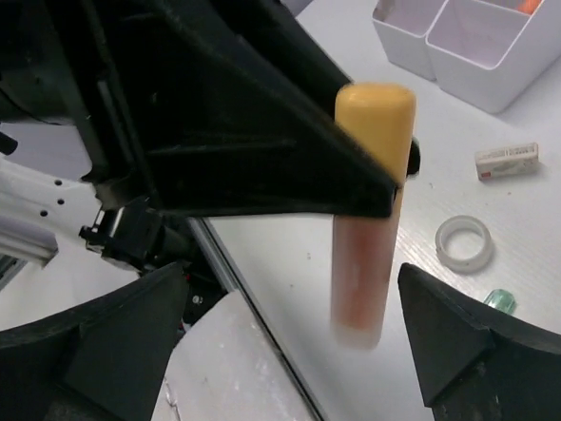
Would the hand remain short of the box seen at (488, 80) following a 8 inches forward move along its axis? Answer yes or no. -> Yes.
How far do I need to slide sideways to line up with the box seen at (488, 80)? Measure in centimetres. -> 18 centimetres right.
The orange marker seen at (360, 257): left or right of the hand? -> Right.
